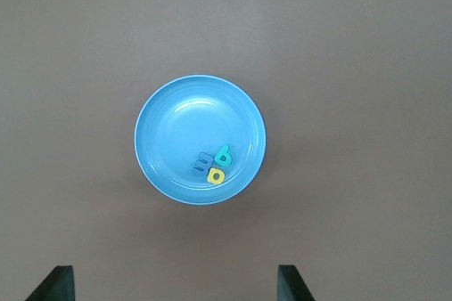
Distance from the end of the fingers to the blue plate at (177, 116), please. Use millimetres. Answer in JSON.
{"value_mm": 384}

